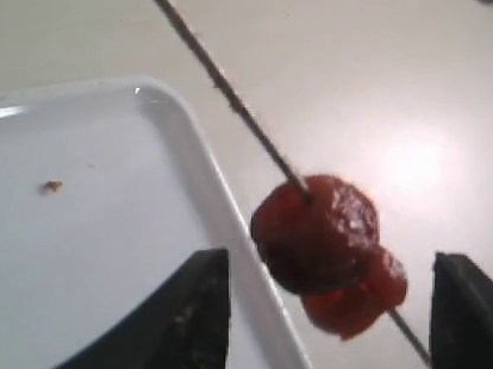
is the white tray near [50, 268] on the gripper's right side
nope
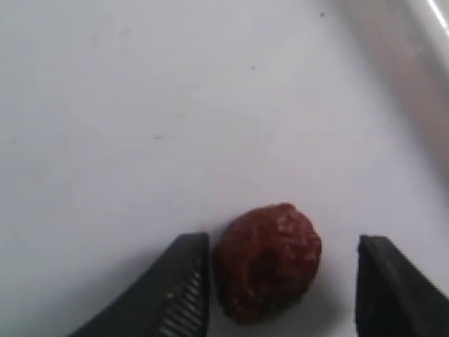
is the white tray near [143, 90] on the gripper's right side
nope
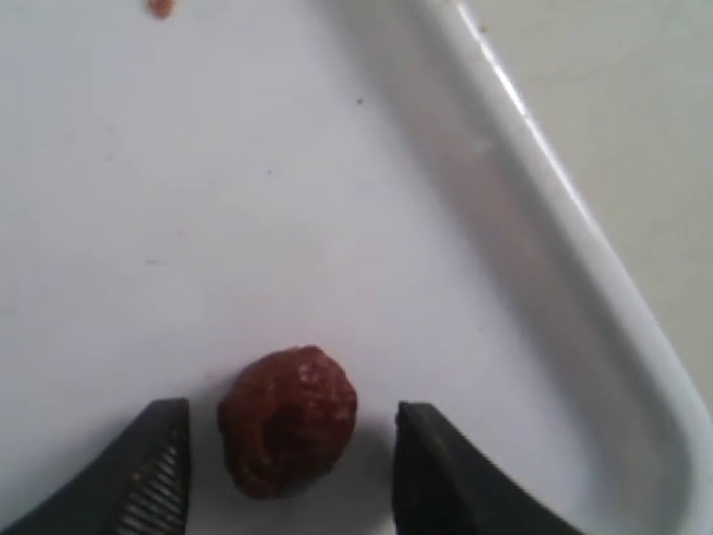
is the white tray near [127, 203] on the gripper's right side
nope
